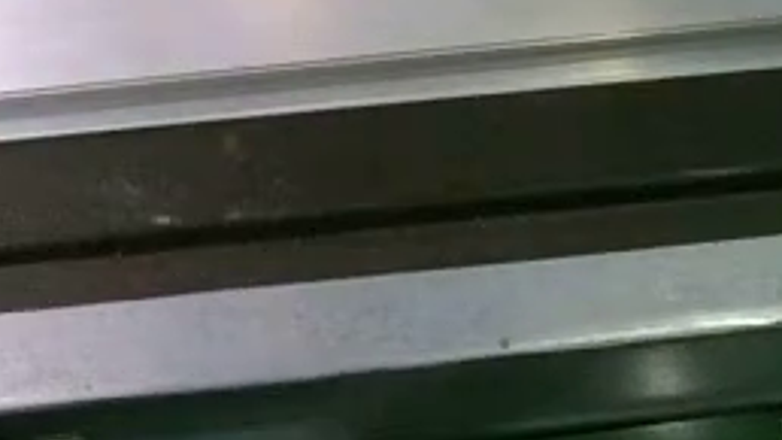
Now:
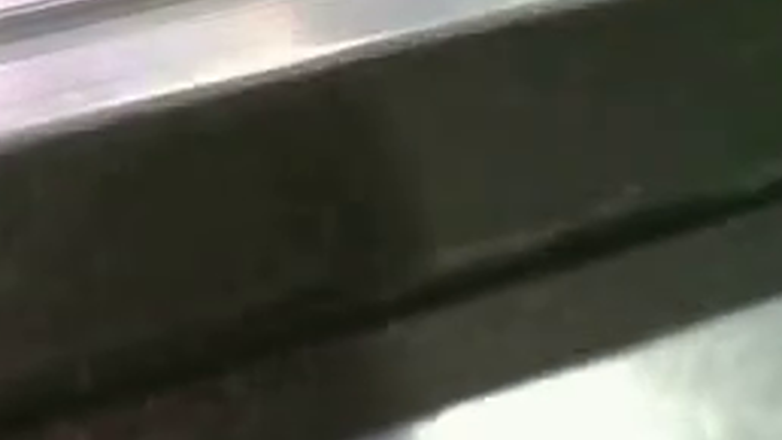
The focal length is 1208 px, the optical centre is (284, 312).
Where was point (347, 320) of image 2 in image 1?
[620, 202]
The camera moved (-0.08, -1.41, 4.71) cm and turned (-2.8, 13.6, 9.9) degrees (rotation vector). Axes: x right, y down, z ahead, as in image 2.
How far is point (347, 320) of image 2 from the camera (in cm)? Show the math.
In image 1: (620, 202)
Lens distortion: small
Corrected for the turn = (620, 202) rotated by (2.8, -13.6, -9.9) degrees = (300, 117)
Shift in y = 117 − 320 = -203 px
Pixels from centre = 117 − 312 = -195 px
Depth = (focal length × move down − pixels from centre × move ahead) / shift = (1208 × (-1.41) − (-195) × 4.71) / (-203) = (-1703.28 − (-918.45)) / (-203) = -784.83 / (-203) = 3.9 cm
